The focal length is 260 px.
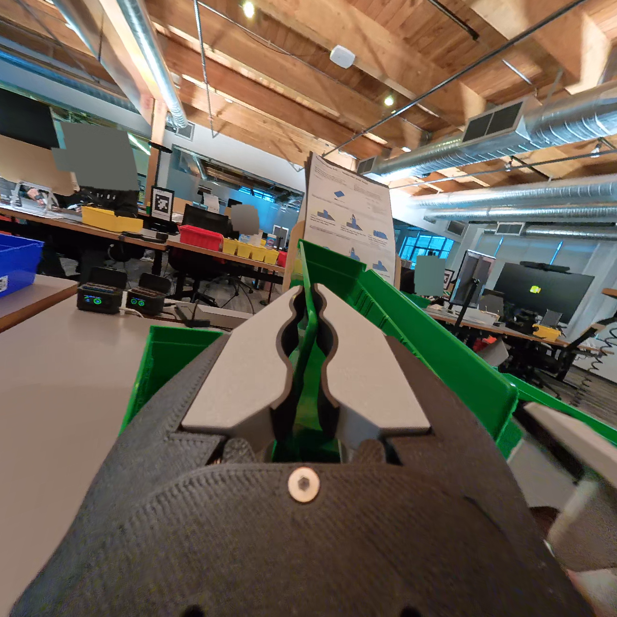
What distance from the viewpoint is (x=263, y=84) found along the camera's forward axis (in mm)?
4640

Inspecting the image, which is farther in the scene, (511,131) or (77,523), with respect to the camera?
(511,131)

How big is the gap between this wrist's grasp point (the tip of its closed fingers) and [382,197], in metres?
0.78

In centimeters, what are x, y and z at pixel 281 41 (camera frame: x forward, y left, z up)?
(350.9, 36.4, 362.2)

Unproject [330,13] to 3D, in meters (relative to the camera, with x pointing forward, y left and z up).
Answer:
(2.688, -0.232, 3.068)

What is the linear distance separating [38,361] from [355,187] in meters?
0.80

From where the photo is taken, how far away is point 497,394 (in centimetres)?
12.8

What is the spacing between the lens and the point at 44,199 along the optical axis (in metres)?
1.53

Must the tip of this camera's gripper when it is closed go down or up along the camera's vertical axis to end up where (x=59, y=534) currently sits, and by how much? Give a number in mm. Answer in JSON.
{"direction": "down", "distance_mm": 199}

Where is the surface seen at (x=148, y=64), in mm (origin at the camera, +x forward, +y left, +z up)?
(3496, 2155, 3296)

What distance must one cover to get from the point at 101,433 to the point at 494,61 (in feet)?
14.87

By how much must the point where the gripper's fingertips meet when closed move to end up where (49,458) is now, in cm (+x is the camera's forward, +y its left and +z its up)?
(11.2, 26.5, -16.8)

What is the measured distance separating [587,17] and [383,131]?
2.58m

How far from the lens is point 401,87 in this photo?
10.369ft

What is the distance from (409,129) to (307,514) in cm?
581.1

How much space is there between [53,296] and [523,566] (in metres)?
0.84

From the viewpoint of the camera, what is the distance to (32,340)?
0.43m

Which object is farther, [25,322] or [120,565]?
[25,322]

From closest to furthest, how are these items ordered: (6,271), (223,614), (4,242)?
(223,614)
(6,271)
(4,242)

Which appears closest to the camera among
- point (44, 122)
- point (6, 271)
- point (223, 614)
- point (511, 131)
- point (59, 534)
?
point (223, 614)

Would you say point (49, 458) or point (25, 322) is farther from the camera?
point (25, 322)

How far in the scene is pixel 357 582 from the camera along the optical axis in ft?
0.13

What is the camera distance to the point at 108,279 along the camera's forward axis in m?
0.61

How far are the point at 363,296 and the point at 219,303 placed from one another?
2968mm

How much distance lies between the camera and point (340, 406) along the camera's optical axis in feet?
0.23

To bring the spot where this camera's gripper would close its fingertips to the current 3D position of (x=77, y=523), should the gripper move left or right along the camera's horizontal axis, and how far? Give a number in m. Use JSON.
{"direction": "left", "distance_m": 0.043}

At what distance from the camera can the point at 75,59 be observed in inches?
183.88
